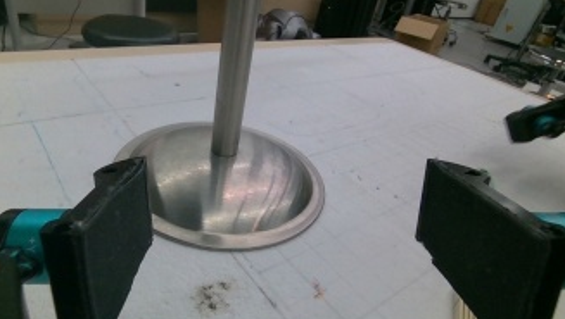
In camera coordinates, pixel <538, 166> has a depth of 39.0 cm.
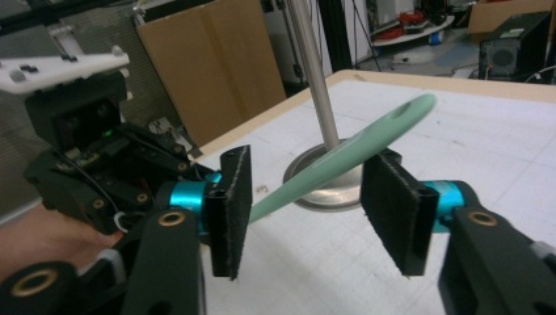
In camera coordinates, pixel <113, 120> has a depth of 18.9 cm.
